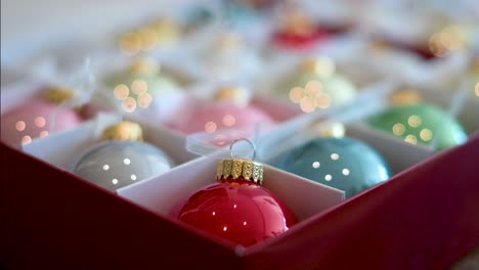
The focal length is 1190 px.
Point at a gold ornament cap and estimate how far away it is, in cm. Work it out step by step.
Position in the image: (240, 170)
Edge pixels: (217, 168), (262, 173)
Size in the image = √((262 - 217)² + (173 - 168)²) = 45 px
True size ≈ 2.3 cm
Depth = focal length · true size / size in the image = 1190 · 2.3 / 45 = 60.8 cm
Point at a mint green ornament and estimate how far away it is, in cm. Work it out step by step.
Position in the image: (421, 125)
Edge pixels: (368, 119), (466, 135)
Size in the image = √((466 - 368)² + (135 - 119)²) = 99 px
True size ≈ 5.9 cm
Depth = focal length · true size / size in the image = 1190 · 5.9 / 99 = 70.9 cm
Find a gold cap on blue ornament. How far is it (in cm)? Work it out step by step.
Position in the image: (123, 132)
Edge pixels: (101, 134), (141, 131)
Size in the image = √((141 - 101)² + (134 - 131)²) = 40 px
True size ≈ 2.3 cm
Depth = focal length · true size / size in the image = 1190 · 2.3 / 40 = 68.4 cm
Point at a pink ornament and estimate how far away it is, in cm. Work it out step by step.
Position in the image: (222, 118)
Edge pixels: (171, 125), (272, 119)
Size in the image = √((272 - 171)² + (125 - 119)²) = 101 px
True size ≈ 6.2 cm
Depth = focal length · true size / size in the image = 1190 · 6.2 / 101 = 73.0 cm
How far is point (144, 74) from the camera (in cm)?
78.1
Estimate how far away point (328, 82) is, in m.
0.793
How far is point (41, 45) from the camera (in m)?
0.831
